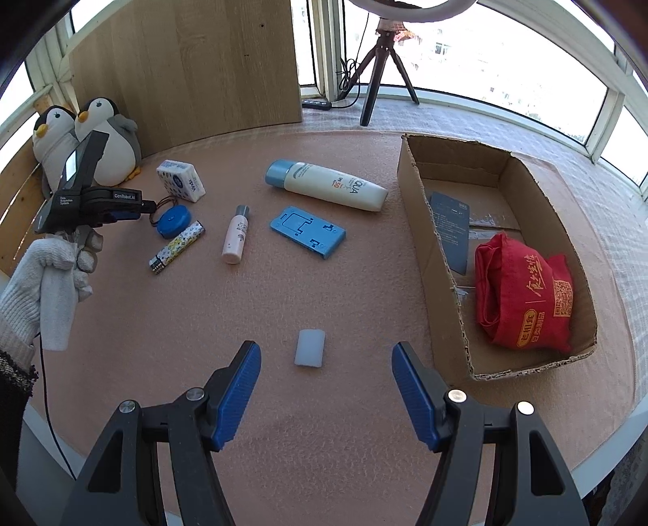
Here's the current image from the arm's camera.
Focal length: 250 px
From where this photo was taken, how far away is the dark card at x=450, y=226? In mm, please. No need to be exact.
240 millimetres
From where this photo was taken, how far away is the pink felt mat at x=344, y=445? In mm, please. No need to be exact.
161 millimetres
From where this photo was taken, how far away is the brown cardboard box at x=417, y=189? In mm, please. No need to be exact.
202 millimetres
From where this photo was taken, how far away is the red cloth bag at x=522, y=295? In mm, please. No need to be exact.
157 millimetres
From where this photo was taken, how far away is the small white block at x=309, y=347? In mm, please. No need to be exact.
192 millimetres
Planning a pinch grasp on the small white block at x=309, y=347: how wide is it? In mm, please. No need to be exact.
22 millimetres
